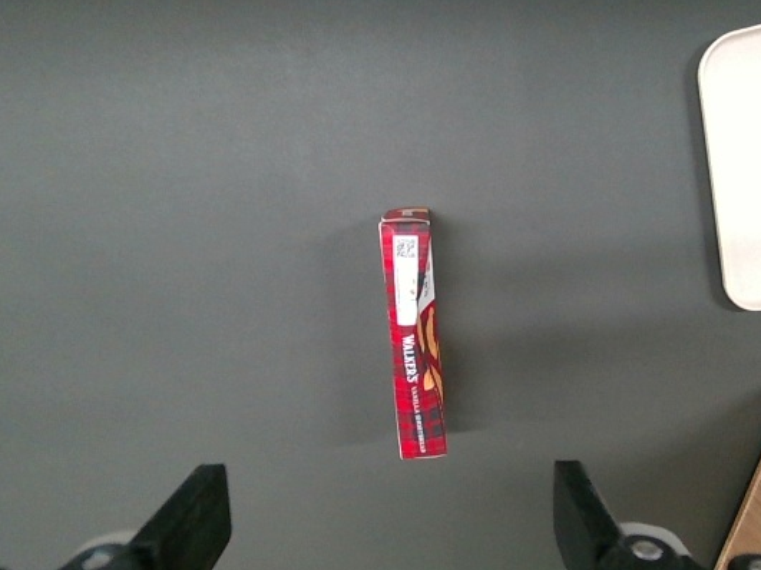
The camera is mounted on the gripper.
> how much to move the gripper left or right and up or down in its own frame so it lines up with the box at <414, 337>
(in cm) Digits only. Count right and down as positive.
(0.3, 3.6)
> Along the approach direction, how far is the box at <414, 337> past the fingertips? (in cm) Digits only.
28.9
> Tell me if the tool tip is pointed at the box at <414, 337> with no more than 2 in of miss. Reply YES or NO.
YES.
